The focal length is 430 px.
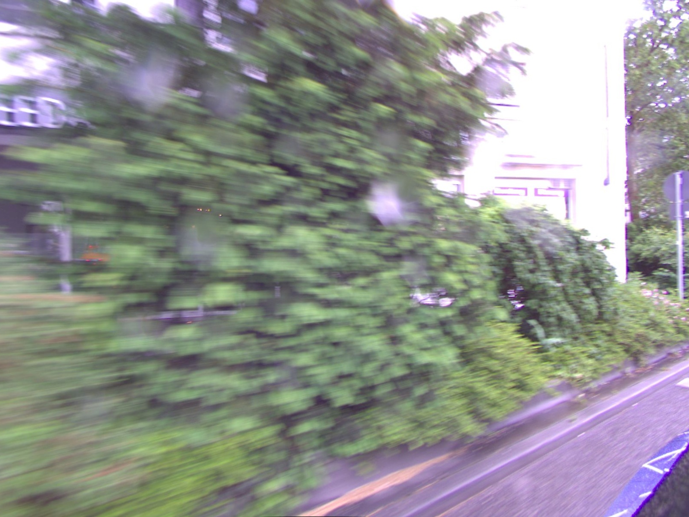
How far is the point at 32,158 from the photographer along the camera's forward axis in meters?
1.84

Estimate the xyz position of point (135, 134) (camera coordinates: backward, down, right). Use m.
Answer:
(-2.08, -0.60, -1.05)

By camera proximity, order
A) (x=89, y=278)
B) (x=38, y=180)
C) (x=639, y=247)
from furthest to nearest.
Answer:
(x=639, y=247)
(x=38, y=180)
(x=89, y=278)

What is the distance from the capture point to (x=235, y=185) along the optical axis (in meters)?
2.23

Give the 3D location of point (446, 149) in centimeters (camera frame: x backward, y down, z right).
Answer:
(-316, -77, 74)

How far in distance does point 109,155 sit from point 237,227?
880 mm

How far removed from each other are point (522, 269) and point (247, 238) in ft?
12.1

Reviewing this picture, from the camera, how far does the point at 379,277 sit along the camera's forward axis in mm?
2651

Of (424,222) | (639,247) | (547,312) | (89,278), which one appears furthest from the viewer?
(639,247)

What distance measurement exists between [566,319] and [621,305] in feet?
6.72

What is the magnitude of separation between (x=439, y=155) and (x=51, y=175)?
2557 mm

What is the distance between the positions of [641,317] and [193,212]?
6.17m

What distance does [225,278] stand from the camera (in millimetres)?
2099

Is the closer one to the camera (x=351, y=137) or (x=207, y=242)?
(x=207, y=242)

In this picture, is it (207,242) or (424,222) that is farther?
(424,222)

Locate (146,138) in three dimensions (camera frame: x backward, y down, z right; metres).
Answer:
(-2.06, -0.57, -0.98)

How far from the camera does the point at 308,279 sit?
2467 millimetres

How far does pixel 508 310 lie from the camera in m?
4.90

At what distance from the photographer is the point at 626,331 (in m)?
5.68

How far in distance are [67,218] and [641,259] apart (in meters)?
16.6

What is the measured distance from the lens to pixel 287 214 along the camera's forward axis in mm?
2469

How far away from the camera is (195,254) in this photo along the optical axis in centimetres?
212

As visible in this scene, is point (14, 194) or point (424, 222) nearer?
point (14, 194)
